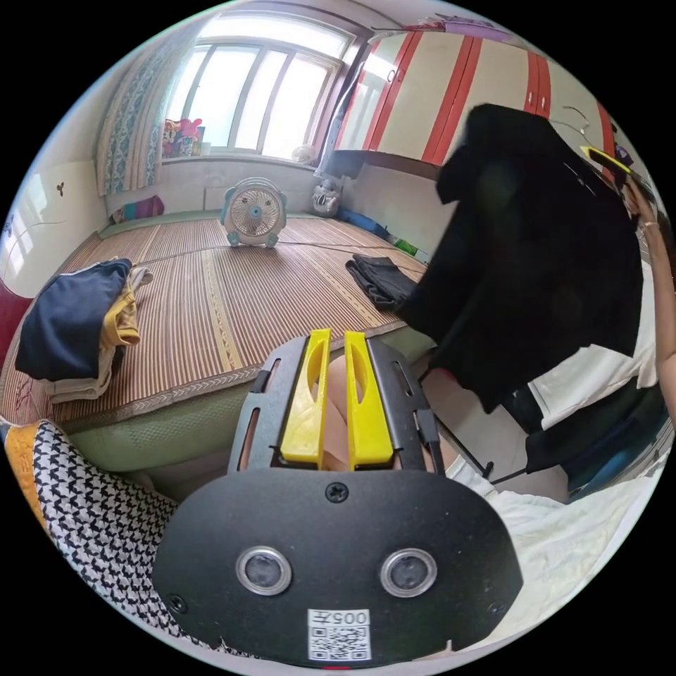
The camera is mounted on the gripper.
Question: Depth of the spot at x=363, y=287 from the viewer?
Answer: 0.85 m

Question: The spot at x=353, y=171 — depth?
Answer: 1.73 m

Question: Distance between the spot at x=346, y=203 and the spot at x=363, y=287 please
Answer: 1.92 m

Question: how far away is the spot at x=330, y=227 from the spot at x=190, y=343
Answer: 1.58 m

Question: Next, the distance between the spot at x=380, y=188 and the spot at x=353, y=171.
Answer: 0.38 m

